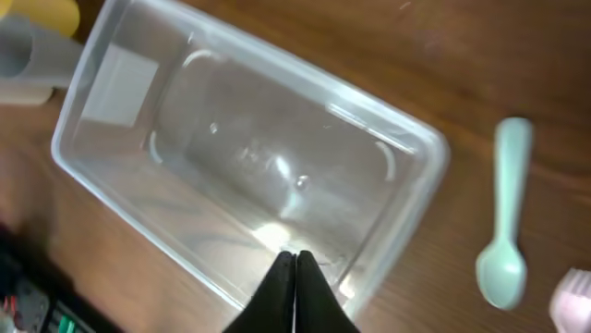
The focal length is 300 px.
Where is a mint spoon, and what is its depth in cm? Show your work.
Position in the image: (501, 268)
Endpoints: (500, 307), (507, 118)
Apparent span = sqrt((507 - 500)**2 + (307 - 118)**2) = 189 px
Physical span ~ 15.9 cm
Depth = focal length * physical span / apparent span = 300 * 15.9 / 189 = 25.2 cm
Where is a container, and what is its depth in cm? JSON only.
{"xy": [251, 161], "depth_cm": 33.3}
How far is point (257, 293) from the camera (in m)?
0.070
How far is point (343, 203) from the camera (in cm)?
30.2
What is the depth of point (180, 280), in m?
0.365
